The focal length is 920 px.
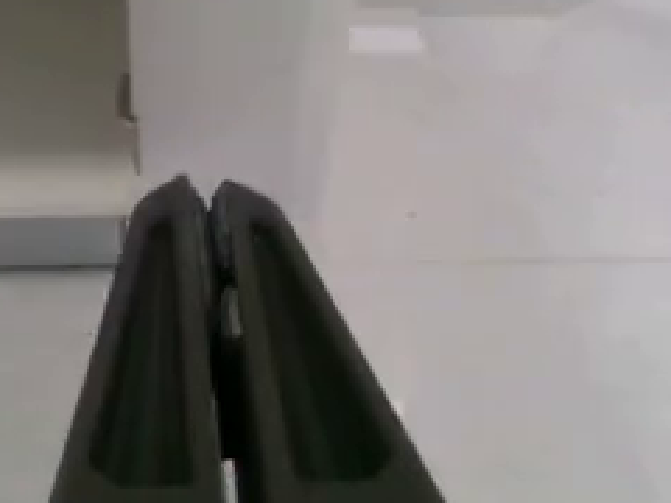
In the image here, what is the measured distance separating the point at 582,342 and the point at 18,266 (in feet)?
1.93

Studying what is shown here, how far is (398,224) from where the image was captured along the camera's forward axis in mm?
1067

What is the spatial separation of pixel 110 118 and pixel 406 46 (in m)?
0.52

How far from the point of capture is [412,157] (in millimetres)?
1148

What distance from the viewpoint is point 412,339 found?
3.147ft

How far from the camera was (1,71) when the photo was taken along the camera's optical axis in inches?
37.64

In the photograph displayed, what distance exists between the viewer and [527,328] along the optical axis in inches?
39.21

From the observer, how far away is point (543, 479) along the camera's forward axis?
0.88 m

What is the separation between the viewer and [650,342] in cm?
100.7

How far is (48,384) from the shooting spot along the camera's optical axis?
2.792ft

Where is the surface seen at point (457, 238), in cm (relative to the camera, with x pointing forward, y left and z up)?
(106.7, -12.7, 1.3)

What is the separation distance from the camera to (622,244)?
1097mm

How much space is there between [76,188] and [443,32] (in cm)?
66.2

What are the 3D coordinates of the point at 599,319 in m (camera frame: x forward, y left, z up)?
(1.016, -0.262, -0.071)

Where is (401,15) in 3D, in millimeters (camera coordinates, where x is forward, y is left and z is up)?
(1362, -87, 342)
